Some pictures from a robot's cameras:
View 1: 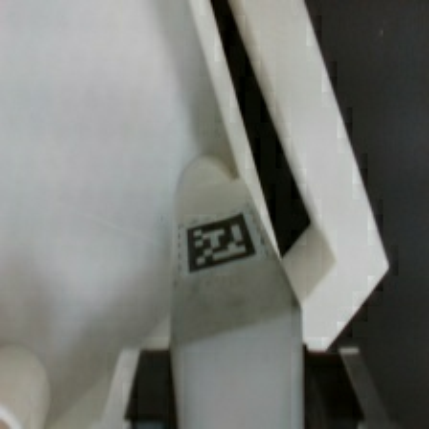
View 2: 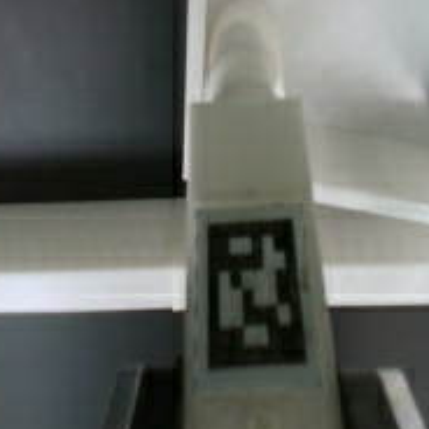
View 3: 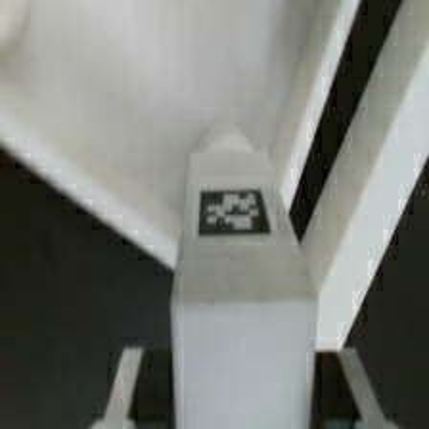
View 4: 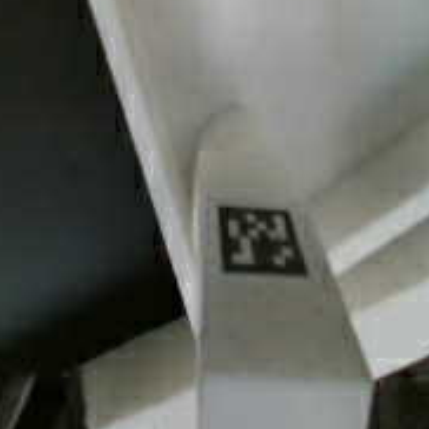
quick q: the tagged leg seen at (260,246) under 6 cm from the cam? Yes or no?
no
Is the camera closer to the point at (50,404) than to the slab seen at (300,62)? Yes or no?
yes
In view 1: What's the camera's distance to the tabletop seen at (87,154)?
about 14.4 cm
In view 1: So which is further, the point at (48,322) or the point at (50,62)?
the point at (48,322)
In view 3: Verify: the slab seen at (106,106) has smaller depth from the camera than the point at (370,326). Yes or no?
yes
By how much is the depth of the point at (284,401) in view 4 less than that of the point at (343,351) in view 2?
21.2 cm
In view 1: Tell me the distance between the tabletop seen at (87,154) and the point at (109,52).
about 2.9 cm
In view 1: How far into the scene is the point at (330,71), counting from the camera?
about 15.3 cm
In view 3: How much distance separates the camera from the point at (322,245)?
about 14.7 cm
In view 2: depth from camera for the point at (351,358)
about 28.2 cm
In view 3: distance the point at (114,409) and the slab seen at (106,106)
about 9.4 cm
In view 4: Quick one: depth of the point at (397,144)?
about 15.1 cm
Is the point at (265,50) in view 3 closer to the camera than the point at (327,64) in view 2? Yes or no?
yes
